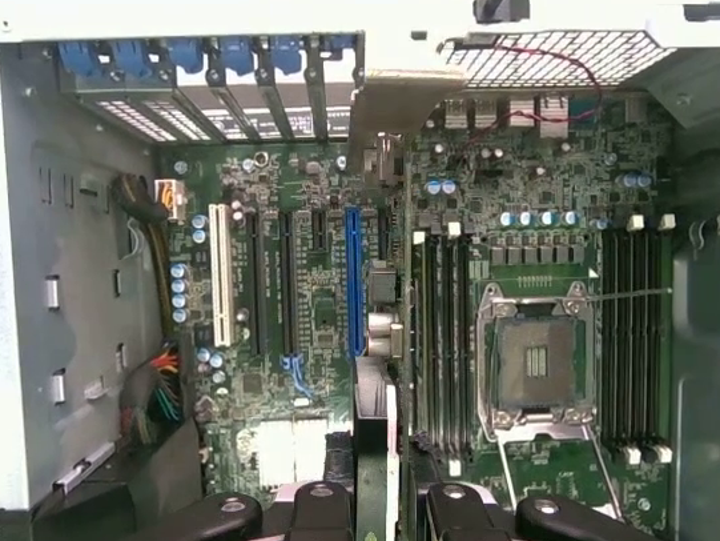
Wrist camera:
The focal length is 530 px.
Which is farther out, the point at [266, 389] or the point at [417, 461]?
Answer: point at [266, 389]
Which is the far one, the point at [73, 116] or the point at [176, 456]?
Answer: point at [176, 456]
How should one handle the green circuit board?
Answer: By its edges, with static protection.
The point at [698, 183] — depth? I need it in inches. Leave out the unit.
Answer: 12.4
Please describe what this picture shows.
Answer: The picture shows a view from above into an open computer case containing a green circuit board with expansion slots, memory slots and a processor socket, with black gripper parts at the lower edge.
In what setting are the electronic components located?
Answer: Inside an open metal computer case.
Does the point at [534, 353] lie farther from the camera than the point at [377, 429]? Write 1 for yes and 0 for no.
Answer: 1
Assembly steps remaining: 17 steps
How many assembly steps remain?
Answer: There are 17 assembly steps remaining.
